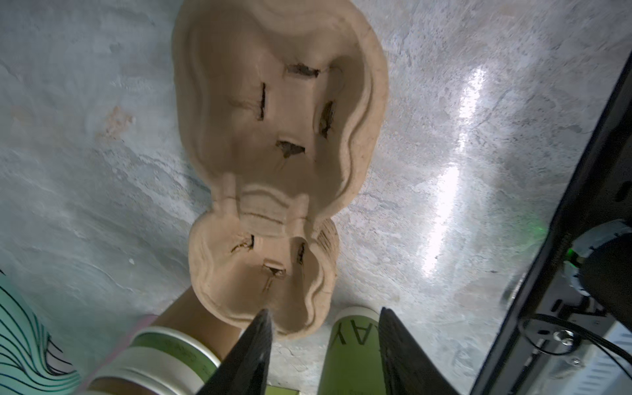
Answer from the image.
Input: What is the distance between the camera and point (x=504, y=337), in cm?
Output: 24.6 cm.
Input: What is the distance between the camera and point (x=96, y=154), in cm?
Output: 23.1 cm.
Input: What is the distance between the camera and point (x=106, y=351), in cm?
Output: 39.7 cm.
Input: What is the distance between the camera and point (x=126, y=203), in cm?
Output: 25.2 cm.
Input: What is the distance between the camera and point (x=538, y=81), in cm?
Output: 15.3 cm.
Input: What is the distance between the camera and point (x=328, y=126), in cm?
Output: 15.0 cm.
